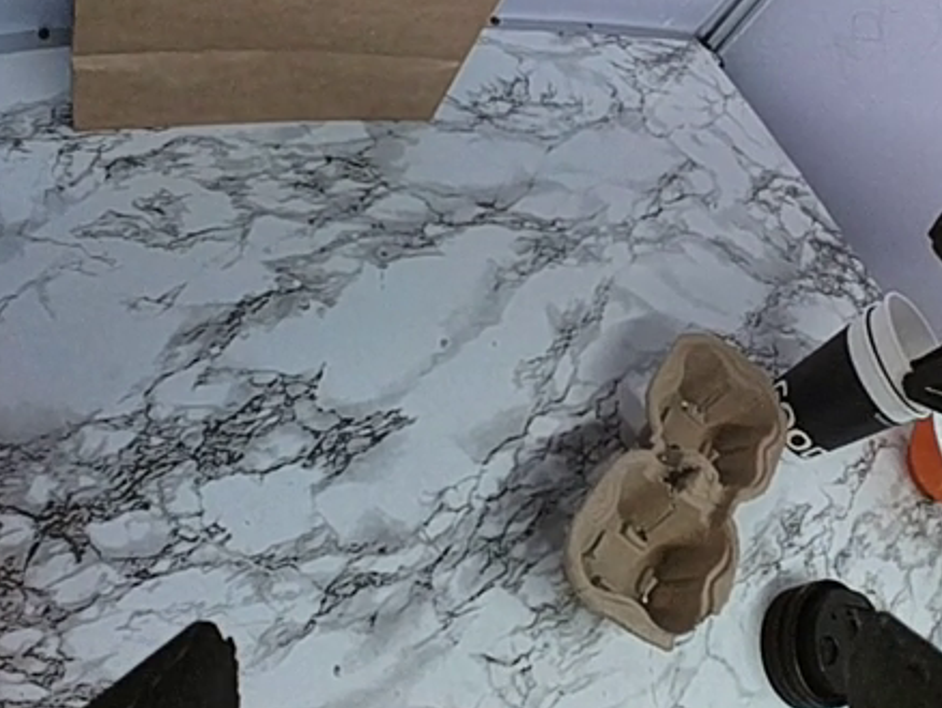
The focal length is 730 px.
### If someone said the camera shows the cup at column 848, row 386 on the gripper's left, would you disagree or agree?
Disagree.

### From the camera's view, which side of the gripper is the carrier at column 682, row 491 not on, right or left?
Left.

